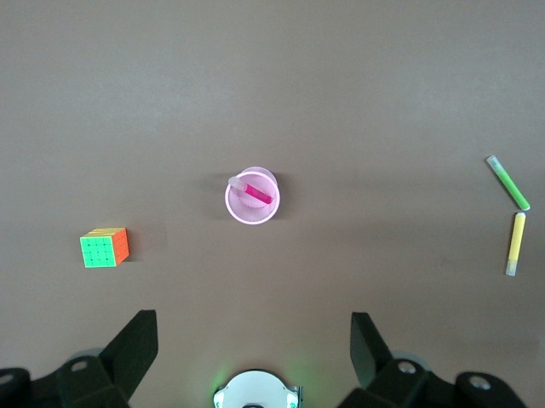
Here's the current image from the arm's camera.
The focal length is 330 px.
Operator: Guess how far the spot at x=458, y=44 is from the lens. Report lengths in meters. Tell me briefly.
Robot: About 0.581 m.
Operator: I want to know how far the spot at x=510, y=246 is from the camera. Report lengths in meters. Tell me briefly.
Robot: Looks like 0.665 m.
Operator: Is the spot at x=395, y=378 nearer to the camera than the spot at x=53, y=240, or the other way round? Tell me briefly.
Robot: The closer one is the spot at x=395, y=378.
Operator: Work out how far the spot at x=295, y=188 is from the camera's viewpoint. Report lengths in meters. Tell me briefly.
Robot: Depth: 0.640 m.
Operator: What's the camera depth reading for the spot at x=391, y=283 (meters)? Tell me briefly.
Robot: It's about 0.686 m away.
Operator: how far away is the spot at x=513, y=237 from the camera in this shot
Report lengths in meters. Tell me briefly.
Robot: That's 0.660 m.
